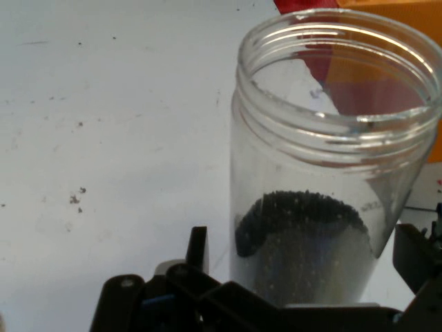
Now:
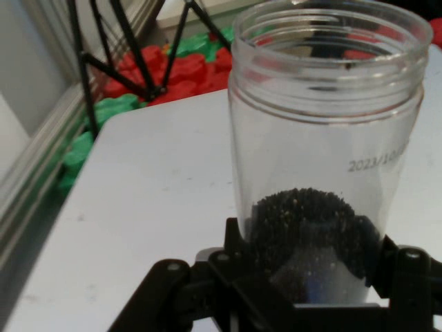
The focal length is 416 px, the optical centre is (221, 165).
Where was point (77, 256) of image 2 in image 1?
out of view
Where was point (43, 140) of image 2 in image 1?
out of view
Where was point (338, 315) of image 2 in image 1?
on the gripper
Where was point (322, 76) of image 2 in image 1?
moved
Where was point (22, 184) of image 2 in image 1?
out of view
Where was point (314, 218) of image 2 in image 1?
moved
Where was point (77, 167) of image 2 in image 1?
out of view
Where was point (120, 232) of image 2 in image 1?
out of view
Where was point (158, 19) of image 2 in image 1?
out of view
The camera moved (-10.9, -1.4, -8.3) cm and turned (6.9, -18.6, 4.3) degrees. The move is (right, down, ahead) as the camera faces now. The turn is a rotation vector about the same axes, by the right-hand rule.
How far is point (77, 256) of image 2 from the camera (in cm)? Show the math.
Match in image 1: out of view, so can't triangulate
Depth ~ 52.0 cm
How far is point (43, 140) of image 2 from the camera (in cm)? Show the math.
Match in image 1: out of view, so can't triangulate
Depth ~ 85.3 cm
